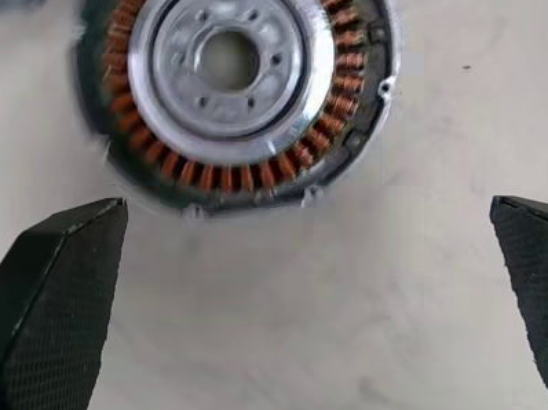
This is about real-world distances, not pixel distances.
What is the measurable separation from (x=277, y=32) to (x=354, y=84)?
0.090 ft

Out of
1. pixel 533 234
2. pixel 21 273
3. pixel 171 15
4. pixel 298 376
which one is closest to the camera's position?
pixel 21 273

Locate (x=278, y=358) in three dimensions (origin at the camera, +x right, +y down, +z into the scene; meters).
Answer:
(0.001, 0.053, 0.192)

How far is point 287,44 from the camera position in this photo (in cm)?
15.3

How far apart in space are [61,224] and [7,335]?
0.02 metres

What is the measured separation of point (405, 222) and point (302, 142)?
43 mm

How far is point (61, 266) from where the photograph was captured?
0.07 m

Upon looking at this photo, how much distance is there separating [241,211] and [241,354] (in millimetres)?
54

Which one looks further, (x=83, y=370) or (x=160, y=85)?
(x=160, y=85)

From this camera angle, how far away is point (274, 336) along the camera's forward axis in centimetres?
19.0

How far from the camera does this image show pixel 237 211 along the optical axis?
16.9 cm

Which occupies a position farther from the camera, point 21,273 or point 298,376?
point 298,376

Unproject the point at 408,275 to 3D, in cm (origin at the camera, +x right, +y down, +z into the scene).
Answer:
(4.3, 2.3, 17.8)

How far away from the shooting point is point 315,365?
191 millimetres

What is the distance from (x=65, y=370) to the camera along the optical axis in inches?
2.83

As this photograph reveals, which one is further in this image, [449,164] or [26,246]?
[449,164]

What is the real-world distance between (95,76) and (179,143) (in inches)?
1.31

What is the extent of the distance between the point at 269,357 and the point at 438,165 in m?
0.09

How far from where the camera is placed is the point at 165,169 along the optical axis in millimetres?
161

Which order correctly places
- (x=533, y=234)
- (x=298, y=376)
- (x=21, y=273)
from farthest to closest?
(x=298, y=376)
(x=533, y=234)
(x=21, y=273)

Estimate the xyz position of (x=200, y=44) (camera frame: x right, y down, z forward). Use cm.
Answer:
(-2.2, -4.7, 15.6)

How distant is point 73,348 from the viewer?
0.07 meters

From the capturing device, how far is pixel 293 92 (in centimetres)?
15.6
